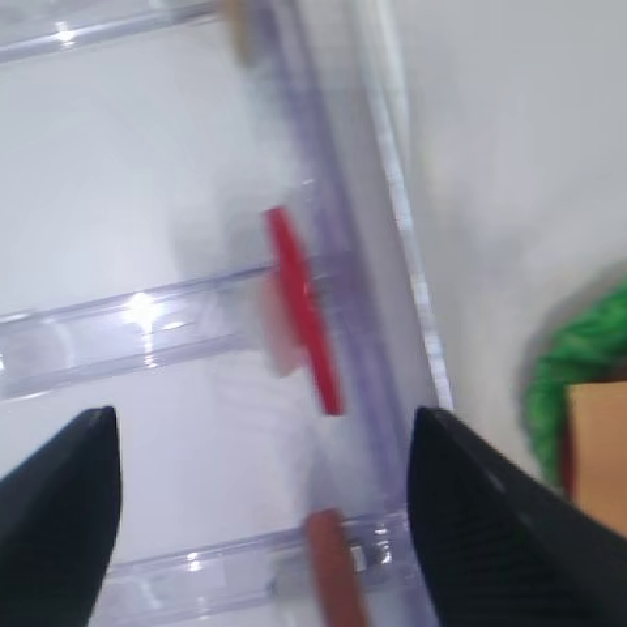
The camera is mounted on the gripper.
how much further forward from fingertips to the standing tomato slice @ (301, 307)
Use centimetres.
10.7 cm
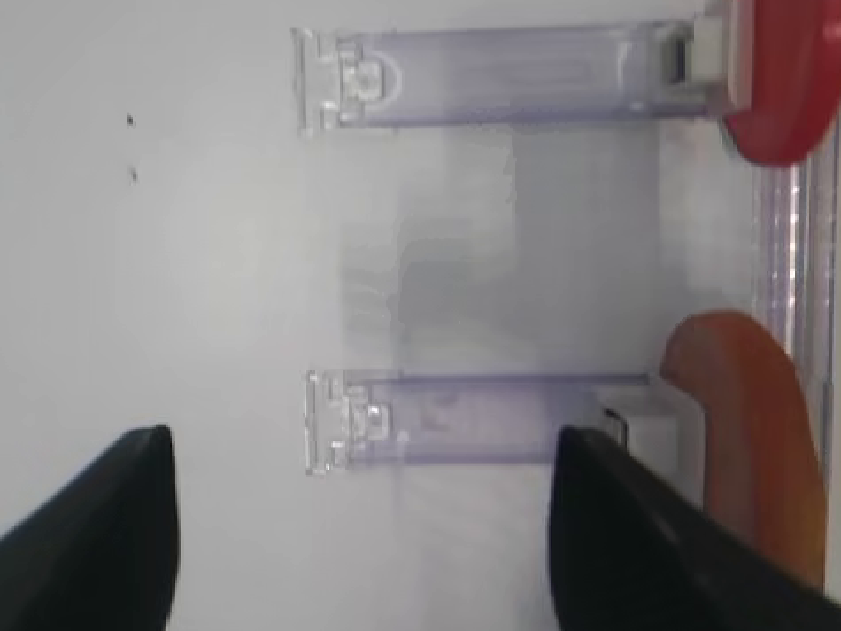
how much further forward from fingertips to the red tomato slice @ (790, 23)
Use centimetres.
15.4 cm
